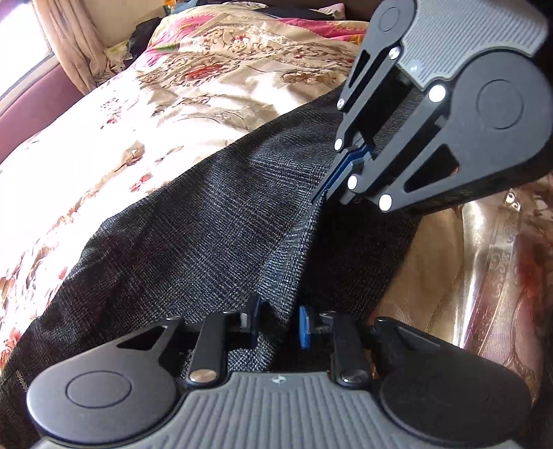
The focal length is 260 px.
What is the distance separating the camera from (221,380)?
6.0cm

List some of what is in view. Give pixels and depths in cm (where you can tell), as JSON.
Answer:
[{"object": "floral satin bedspread", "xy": [121, 137], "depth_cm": 39.4}, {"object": "beige curtain", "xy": [65, 41]}]

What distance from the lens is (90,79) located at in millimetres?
1265

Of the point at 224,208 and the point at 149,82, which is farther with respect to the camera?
the point at 149,82

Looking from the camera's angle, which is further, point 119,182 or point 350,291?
point 119,182

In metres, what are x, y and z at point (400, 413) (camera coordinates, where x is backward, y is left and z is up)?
(-0.043, -0.027, -0.039)

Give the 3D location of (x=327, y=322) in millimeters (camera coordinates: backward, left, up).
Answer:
(-104, -21, -35)

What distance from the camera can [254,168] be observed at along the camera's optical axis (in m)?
0.242

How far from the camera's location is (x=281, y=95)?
34.7 centimetres

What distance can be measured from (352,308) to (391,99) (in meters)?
0.123

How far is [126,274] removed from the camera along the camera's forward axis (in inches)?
7.24

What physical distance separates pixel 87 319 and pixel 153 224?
102mm

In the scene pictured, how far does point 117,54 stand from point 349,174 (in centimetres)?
212.4

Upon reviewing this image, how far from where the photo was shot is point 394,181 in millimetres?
98

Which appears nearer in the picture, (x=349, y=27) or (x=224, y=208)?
(x=224, y=208)

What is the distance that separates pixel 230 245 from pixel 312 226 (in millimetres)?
77

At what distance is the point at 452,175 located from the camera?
70 millimetres

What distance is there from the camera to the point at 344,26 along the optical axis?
1.510ft
